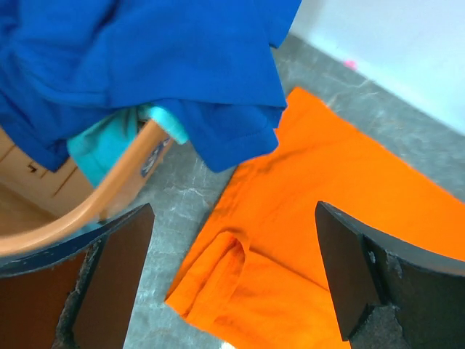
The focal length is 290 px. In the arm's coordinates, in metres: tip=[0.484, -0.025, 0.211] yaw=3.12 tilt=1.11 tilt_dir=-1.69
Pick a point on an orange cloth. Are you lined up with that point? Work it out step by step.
Orange cloth: pixel (249, 285)
Where the gripper would land if it went straight down: (203, 227)
Error right in the image ~ 0.055 m
Error up in the image ~ -0.066 m
Image right, in the arm's axes = (cos(yaw), sin(yaw)) = (cos(3.12), sin(3.12)) = (-1.000, 0.022)
Image up, in the arm's axes = (-sin(yaw), cos(yaw)) = (-0.022, -1.000)
Move = error right * image right + error up * image up = 0.055 * (-1.000, 0.022) + (-0.066) * (-0.022, -1.000) = (-0.054, 0.067) m
Target = tip + move = (0.484, -0.025) + (-0.054, 0.067) = (0.430, 0.042) m
Length of the move = sqrt((-0.054)**2 + 0.067**2) = 0.086 m
Lined up (within 0.02 m)? 0.086 >= 0.02, so no
